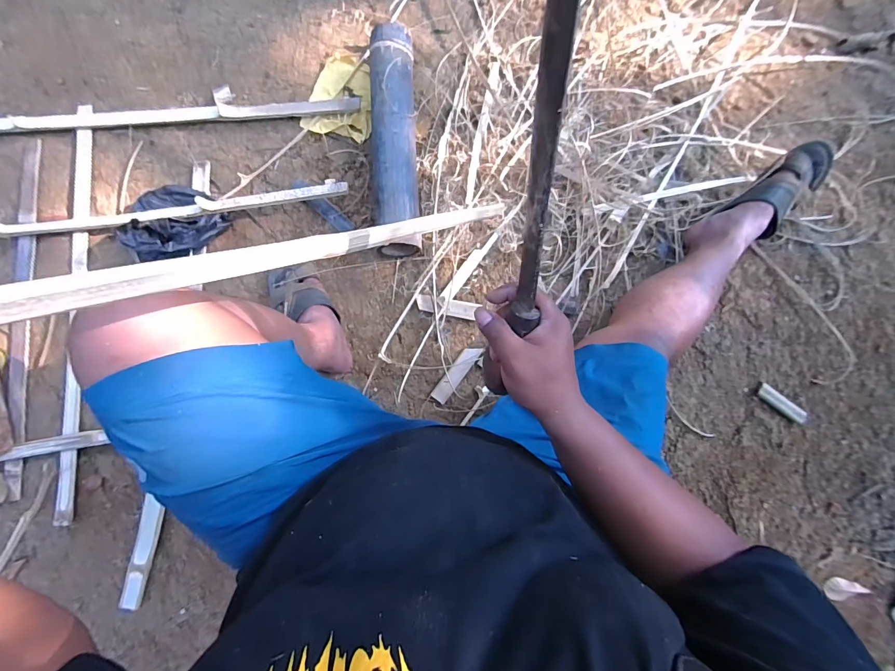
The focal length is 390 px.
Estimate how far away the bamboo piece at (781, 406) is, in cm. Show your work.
Opposite edges: (757, 386), (806, 422)
Physical size ~ 12.5 cm
Size in pixels = sqrt((806 - 757)**2 + (422 - 386)**2) = 61 px
Distance = focal length * physical size / size in pixels = 390 * 12.5 / 61 = 79.9 cm
